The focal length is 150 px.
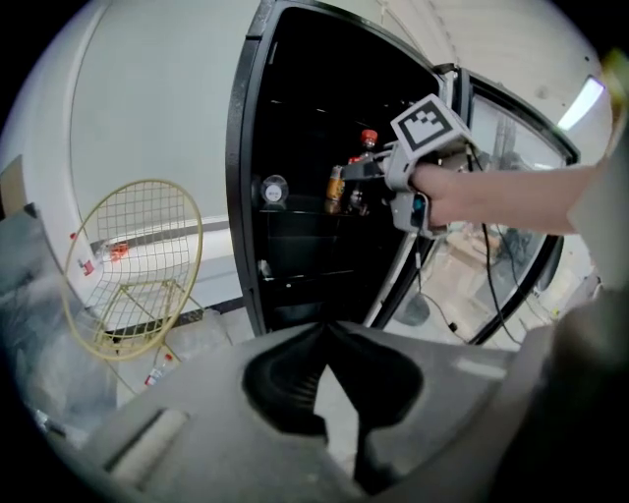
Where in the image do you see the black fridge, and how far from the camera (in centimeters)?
(294, 129), 38.1 centimeters

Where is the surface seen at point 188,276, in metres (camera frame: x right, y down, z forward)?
(-0.581, 0.124, 0.523)

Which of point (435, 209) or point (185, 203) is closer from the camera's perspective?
point (435, 209)

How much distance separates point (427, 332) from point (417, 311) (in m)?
0.167

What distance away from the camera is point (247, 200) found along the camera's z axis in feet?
0.607

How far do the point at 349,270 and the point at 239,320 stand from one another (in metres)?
0.717

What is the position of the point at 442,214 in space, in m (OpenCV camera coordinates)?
(0.137, -0.038, 0.136)

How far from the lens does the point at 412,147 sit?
0.388 ft

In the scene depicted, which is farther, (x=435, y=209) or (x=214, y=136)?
(x=214, y=136)

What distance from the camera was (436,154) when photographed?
11.4 centimetres

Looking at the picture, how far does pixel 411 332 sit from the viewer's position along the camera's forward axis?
79.5cm

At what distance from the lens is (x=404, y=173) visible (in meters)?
0.135

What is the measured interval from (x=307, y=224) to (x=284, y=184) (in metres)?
0.246

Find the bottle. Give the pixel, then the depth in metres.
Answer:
(368,147), 0.231 metres

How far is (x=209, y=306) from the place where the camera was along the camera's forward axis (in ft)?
2.160

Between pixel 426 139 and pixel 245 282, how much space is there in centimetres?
32.3

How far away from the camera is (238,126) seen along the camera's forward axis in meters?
0.134

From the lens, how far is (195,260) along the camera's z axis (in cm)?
51.8

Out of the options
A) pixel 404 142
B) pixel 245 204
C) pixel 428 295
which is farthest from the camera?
pixel 428 295
